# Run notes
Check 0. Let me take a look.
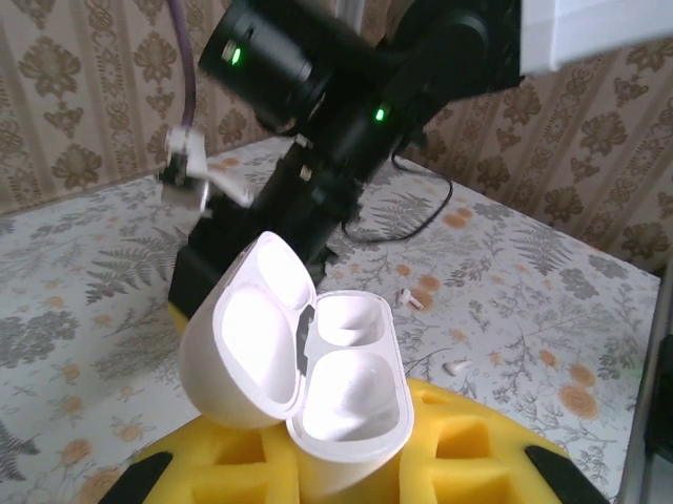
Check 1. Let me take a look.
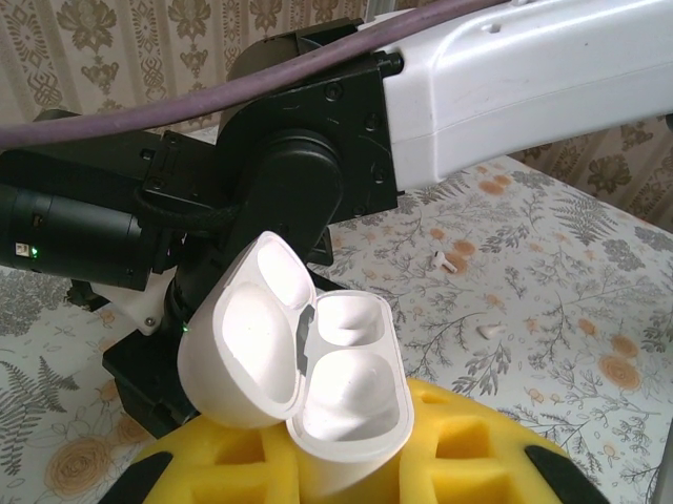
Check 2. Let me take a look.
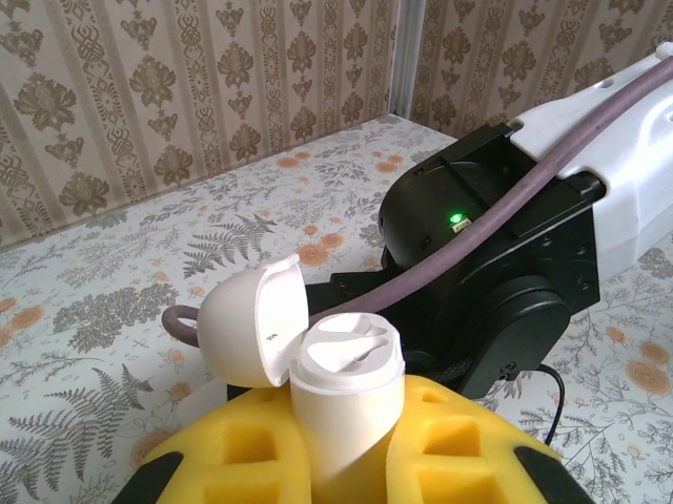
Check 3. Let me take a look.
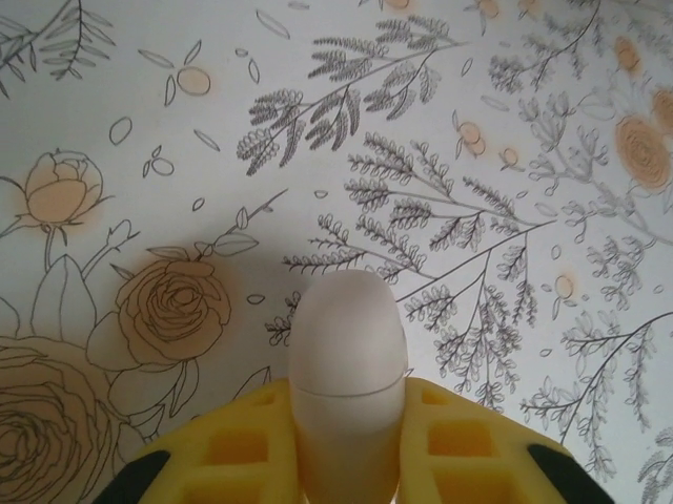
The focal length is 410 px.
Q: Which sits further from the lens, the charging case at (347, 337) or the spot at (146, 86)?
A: The spot at (146, 86)
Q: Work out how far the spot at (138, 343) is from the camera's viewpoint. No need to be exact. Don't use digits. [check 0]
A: Forty centimetres
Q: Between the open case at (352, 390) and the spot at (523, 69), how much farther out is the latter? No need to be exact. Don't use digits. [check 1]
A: Seven centimetres
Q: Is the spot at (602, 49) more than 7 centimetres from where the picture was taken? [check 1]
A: Yes
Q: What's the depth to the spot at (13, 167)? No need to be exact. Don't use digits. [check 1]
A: Fifteen centimetres
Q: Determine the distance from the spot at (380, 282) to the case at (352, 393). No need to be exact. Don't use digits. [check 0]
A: Forty-six centimetres
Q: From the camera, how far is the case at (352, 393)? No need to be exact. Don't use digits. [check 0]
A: Seven centimetres
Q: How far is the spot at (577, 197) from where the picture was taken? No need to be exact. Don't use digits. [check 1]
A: Sixty-seven centimetres
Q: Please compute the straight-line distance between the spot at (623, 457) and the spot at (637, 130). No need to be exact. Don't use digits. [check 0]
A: Fifty centimetres
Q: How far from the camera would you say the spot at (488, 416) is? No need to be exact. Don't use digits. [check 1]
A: Seven centimetres
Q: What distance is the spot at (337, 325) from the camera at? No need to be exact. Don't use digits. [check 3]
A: Seven centimetres
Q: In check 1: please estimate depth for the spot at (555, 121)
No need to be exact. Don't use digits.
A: Sixteen centimetres
